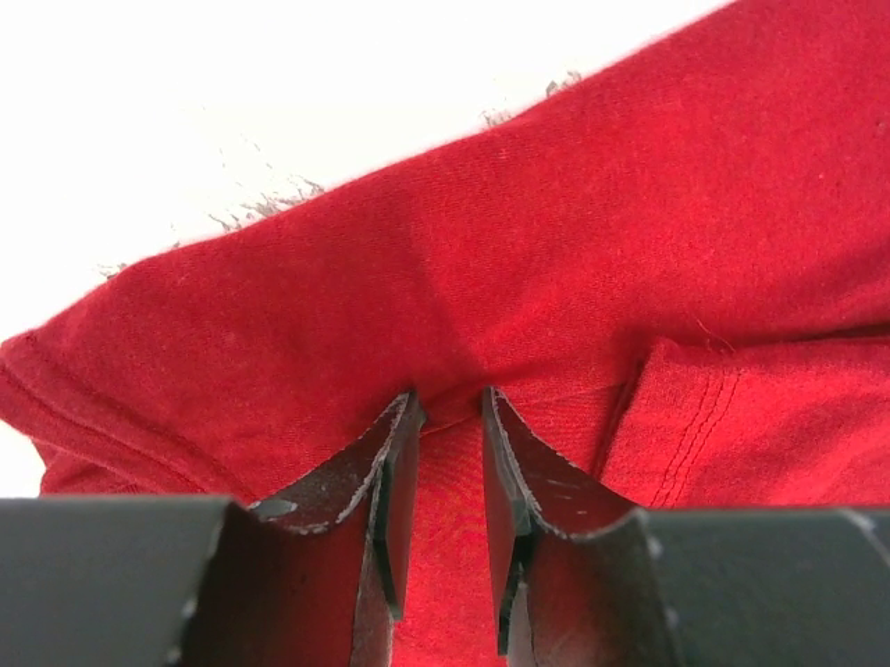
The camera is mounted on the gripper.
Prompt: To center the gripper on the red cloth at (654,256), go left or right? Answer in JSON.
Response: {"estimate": "right"}

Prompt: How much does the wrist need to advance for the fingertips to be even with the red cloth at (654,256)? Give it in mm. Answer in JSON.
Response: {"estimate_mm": 22}

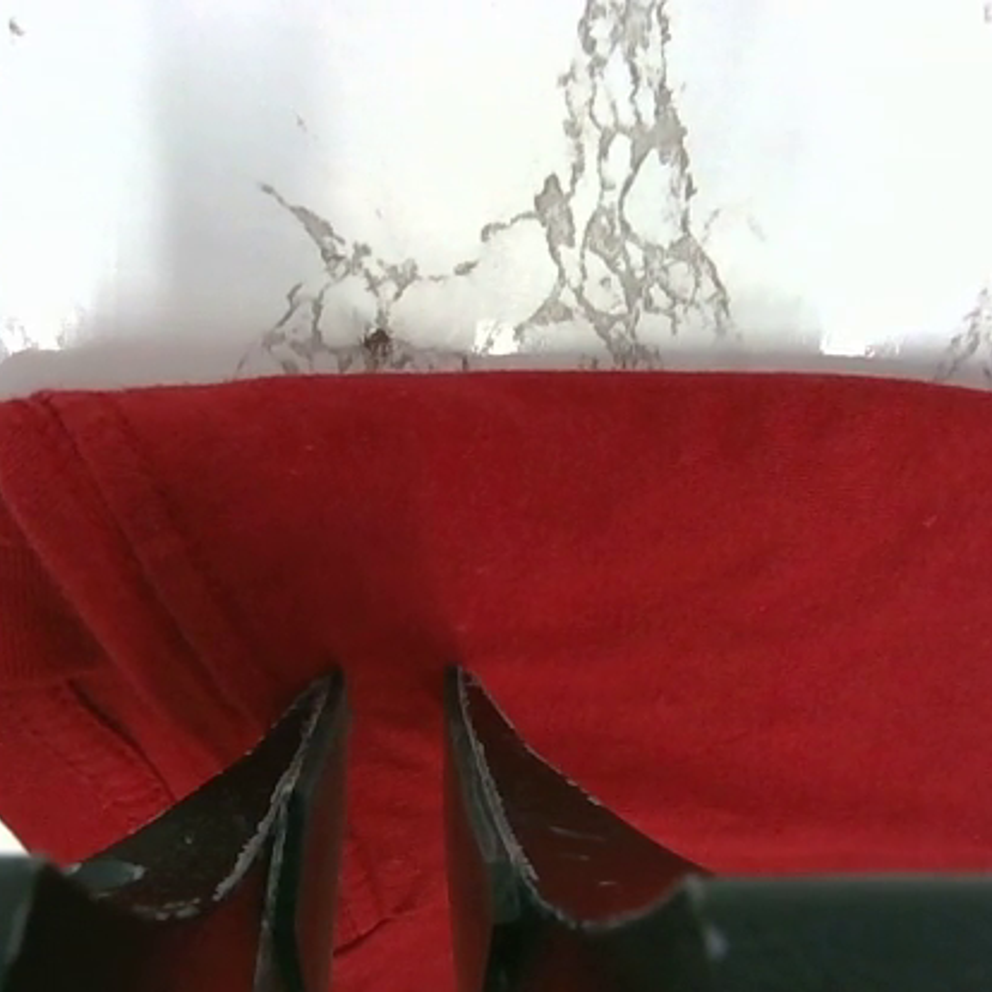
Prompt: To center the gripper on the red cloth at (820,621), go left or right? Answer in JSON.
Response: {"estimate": "right"}

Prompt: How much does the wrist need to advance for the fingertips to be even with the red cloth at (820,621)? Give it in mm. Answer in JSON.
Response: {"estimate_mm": 11}

